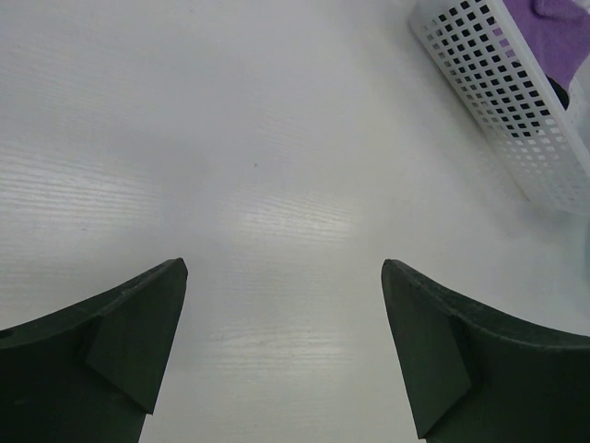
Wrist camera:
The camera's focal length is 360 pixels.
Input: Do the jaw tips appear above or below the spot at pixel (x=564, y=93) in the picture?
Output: Below
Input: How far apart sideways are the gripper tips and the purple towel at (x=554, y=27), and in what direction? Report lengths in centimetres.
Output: Right 27.9 centimetres
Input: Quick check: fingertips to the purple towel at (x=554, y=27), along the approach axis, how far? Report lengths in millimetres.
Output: 320 millimetres
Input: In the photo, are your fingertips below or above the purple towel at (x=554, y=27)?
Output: Below
